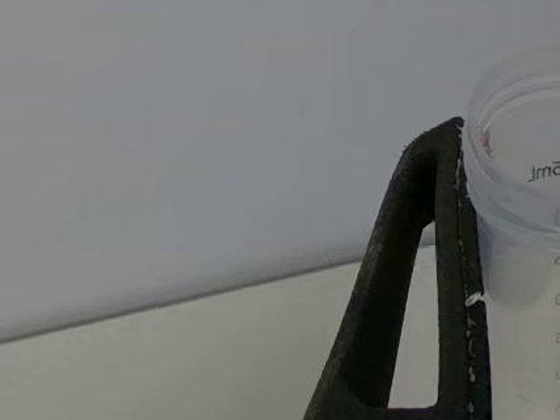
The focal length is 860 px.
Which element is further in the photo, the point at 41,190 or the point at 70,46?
the point at 41,190

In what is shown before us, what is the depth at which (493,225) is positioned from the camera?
0.14 m

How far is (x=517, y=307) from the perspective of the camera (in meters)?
0.14

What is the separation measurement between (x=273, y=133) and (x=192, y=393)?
9.9 centimetres

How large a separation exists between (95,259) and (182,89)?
0.08 m

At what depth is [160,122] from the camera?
11.75 inches

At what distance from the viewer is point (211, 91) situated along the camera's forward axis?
29.1 cm

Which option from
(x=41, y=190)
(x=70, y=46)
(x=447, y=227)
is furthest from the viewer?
(x=41, y=190)

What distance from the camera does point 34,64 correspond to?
27.7cm

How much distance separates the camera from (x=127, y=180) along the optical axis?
1.032 ft

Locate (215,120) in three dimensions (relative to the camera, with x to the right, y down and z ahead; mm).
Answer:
(-20, -30, 301)

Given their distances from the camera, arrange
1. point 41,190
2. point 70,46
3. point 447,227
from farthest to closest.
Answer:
point 41,190 → point 70,46 → point 447,227

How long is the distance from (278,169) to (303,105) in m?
0.03

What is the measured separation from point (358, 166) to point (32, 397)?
0.469ft

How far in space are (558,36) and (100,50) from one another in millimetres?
152

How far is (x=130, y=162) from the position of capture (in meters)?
0.31

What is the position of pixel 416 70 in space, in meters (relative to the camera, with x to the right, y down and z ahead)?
(0.047, -0.049, 0.297)

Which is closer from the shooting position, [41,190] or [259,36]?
[259,36]

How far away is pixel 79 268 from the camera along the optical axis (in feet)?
1.12

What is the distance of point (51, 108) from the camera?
289 millimetres

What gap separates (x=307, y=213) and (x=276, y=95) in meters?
0.06

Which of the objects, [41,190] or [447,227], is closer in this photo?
[447,227]

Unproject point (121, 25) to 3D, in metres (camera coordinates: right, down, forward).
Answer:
(-0.045, -0.055, 0.271)
